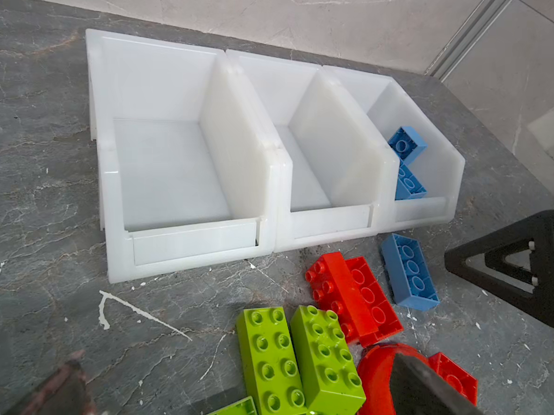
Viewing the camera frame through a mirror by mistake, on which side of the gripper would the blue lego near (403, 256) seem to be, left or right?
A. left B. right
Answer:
A
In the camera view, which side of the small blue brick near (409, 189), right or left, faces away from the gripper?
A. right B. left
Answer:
A
